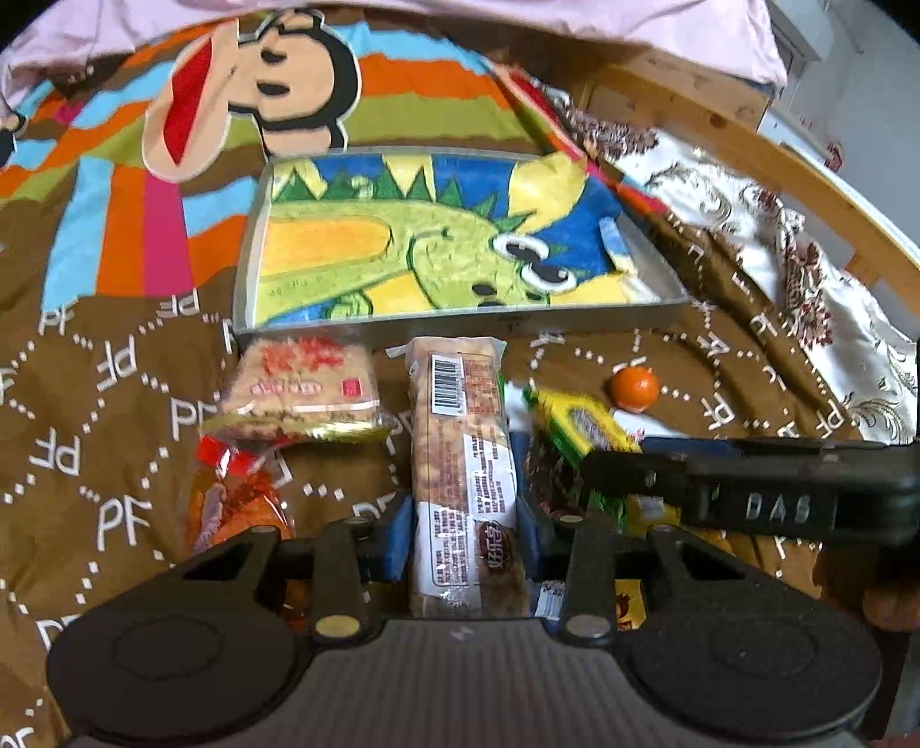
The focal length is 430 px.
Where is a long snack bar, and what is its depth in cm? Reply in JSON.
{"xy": [460, 460], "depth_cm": 15.4}
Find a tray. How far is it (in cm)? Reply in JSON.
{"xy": [245, 253], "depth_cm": 27.5}
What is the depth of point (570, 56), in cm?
64.0
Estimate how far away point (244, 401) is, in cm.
17.7
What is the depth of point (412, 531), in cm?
13.7
